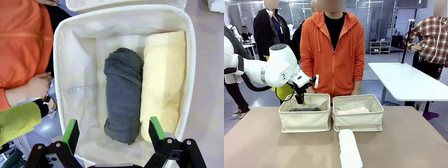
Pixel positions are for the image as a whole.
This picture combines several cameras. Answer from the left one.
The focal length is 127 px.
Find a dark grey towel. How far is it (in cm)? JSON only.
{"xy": [122, 94], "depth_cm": 24.4}
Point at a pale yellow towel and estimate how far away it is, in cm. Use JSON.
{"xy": [162, 87], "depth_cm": 20.3}
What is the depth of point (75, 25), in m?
0.200
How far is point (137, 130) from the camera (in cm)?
26.9
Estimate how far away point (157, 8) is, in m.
0.128
